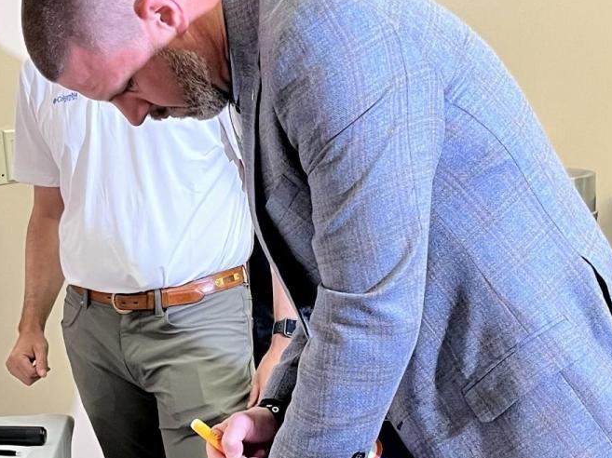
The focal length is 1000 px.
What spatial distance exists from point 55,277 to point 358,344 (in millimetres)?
1262

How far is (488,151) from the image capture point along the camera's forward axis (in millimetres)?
1051

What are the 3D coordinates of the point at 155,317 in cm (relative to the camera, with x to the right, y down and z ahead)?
(-29, 17, 191)

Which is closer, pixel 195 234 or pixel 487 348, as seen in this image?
pixel 487 348

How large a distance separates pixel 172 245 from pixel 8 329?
65 centimetres

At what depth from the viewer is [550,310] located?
1069mm

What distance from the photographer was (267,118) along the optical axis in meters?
1.04

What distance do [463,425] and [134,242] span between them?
0.93 m

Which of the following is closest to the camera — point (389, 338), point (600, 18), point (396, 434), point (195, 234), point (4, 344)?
point (389, 338)

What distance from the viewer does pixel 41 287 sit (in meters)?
2.10

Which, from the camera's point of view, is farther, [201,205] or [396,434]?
[201,205]

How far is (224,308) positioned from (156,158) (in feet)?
1.05

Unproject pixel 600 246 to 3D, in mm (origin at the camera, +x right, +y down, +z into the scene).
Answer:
(339, 20, 1137)

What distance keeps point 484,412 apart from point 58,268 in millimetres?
1262

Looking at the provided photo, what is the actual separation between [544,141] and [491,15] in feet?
9.87

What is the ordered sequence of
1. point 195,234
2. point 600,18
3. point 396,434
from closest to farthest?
point 396,434 → point 195,234 → point 600,18

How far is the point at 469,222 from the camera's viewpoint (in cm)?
105

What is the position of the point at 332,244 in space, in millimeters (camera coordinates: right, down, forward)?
(26, 15, 998)

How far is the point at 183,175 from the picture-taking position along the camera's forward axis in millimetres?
1922

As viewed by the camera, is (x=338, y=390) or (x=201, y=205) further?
(x=201, y=205)

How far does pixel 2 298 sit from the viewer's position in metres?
2.32

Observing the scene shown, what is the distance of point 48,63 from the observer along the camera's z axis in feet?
3.70

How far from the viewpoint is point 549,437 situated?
1.08 m
